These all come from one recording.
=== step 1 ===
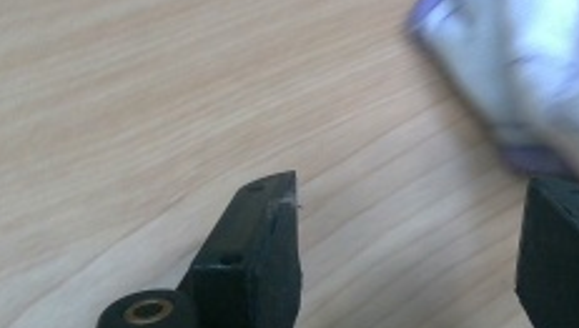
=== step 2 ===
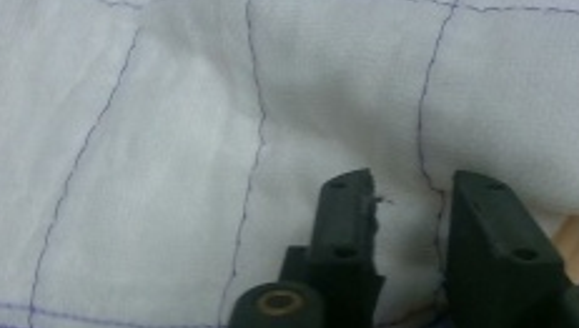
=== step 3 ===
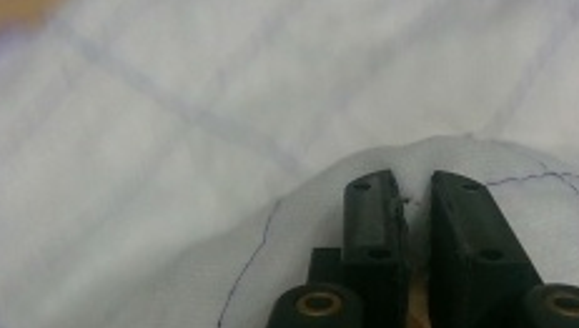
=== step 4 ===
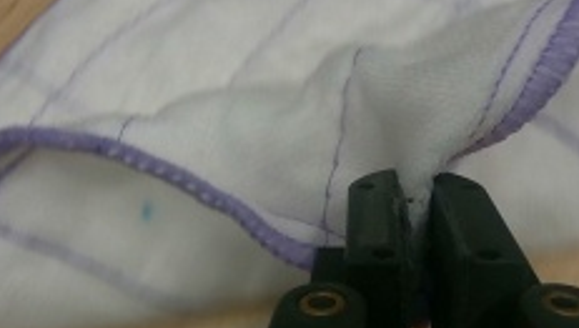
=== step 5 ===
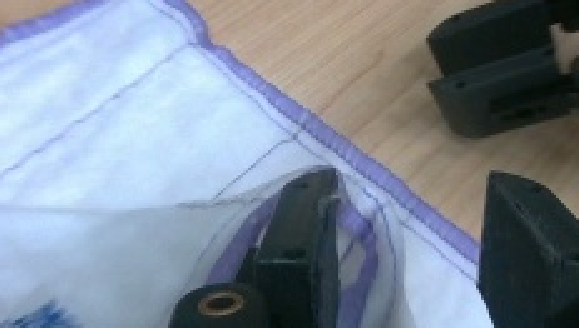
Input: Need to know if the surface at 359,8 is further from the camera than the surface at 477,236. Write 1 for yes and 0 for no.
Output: 1
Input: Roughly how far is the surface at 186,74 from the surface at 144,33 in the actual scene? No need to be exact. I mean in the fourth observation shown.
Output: ~26 mm
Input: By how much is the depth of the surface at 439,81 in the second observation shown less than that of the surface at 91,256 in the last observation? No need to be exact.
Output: 41 mm
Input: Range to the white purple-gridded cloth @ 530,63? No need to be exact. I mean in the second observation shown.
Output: ~100 mm
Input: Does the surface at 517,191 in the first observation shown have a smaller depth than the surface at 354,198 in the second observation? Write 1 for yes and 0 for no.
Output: 0
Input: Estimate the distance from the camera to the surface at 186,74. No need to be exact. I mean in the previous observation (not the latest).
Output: ~188 mm
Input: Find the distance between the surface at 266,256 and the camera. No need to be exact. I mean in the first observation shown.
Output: ~80 mm
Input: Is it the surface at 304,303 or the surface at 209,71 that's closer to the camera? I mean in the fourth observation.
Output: the surface at 304,303
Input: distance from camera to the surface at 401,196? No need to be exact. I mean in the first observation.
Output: ~133 mm
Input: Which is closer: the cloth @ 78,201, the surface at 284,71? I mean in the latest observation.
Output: the cloth @ 78,201
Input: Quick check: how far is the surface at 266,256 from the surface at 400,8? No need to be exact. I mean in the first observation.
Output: ~113 mm
